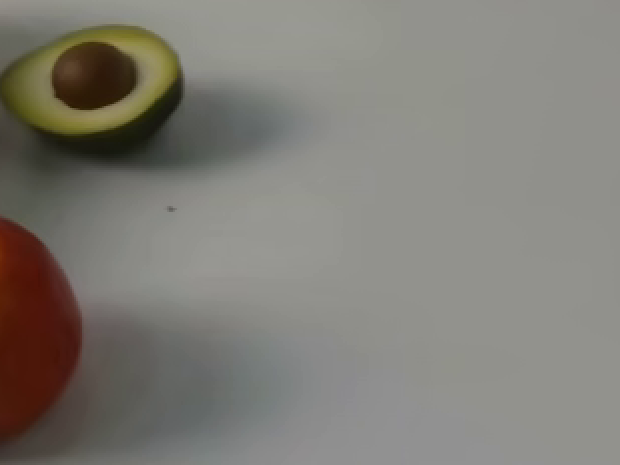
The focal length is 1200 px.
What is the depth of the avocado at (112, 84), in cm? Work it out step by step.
Physical size ≈ 7.3 cm
Opposite edges: (31, 125), (177, 52)
Size in the image = √((177 − 31)² + (125 − 52)²) = 163 px
Depth = focal length × physical size / size in the image = 1200 × 7.3 / 163 = 53.7 cm
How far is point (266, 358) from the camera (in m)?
0.48
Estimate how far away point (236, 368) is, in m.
0.48
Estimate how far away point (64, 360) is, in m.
0.45
